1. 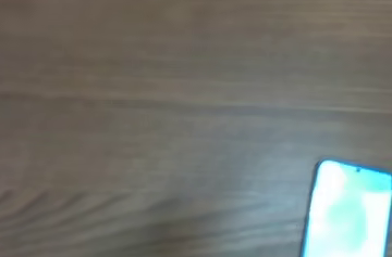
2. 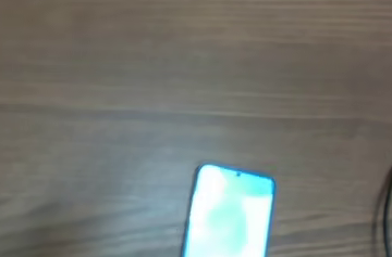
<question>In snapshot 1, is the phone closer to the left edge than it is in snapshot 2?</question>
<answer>no</answer>
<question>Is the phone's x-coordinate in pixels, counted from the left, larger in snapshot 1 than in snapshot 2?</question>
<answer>yes</answer>
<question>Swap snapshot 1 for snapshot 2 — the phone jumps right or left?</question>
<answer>left</answer>
